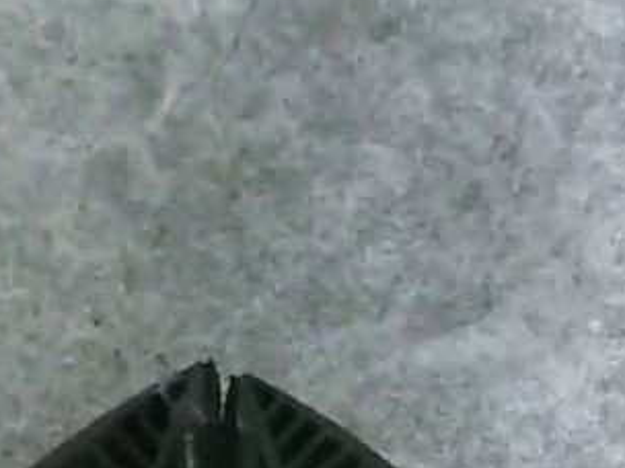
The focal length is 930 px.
[INFO] point x=580, y=278 camera depth (cm): 14.8
[INFO] point x=179, y=113 depth (cm): 13.6
[INFO] point x=184, y=148 depth from viewpoint (cm): 13.7
[INFO] sensor-to-point x=56, y=282 distance (cm): 13.4
[INFO] range to point x=29, y=263 (cm): 13.3
[INFO] point x=527, y=165 distance to camera (cm): 14.6
